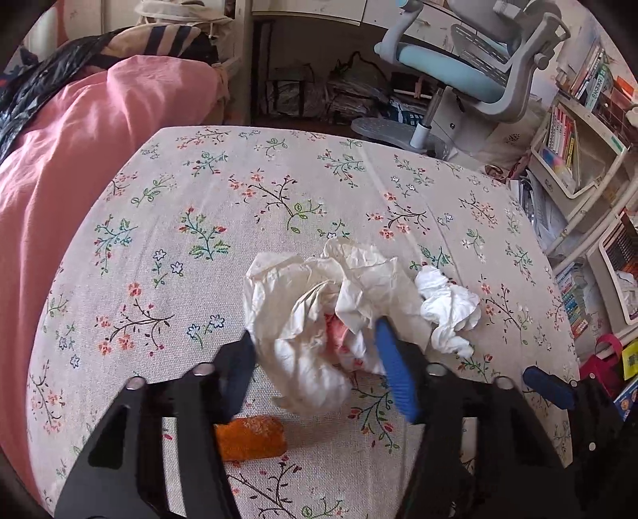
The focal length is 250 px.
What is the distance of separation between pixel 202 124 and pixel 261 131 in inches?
8.89

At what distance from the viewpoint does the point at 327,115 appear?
1129mm

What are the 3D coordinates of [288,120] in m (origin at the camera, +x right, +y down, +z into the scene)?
(-0.147, -0.719, 1.122)

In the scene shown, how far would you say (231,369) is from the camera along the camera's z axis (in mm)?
75

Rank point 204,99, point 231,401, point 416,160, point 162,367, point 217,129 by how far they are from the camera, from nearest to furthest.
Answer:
1. point 231,401
2. point 162,367
3. point 217,129
4. point 416,160
5. point 204,99

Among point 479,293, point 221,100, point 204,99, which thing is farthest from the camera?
point 221,100

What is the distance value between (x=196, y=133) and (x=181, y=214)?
0.412ft

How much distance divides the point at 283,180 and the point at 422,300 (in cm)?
14.2

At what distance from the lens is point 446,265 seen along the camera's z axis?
176 mm

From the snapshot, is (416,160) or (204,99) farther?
(204,99)

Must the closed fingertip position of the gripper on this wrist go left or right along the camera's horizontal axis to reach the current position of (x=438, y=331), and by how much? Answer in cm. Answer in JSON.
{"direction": "right", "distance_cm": 6.9}

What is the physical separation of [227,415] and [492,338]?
181 millimetres

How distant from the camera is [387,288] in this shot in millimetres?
129

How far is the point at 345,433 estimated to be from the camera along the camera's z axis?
0.343 feet

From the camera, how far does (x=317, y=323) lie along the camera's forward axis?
10.0cm

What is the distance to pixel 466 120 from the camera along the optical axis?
2.364ft

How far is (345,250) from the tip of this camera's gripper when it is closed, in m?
0.044

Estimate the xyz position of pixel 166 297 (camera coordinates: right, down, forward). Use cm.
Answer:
(-9.2, 2.3, 12.9)

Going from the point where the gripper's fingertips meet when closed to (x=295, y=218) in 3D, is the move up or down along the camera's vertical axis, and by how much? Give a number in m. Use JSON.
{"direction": "up", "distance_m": 0.065}

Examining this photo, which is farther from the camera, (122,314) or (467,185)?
(467,185)

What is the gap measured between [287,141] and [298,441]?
0.829 ft

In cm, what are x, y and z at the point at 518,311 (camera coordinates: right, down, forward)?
(17.8, 4.6, 16.0)

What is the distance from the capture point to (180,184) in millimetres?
180

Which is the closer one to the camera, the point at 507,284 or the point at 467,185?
the point at 507,284

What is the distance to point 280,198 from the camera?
18.5 cm

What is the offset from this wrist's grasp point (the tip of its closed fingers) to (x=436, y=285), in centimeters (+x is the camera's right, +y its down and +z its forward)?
(7.6, -1.8, 1.3)

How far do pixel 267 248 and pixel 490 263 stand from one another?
19.3cm
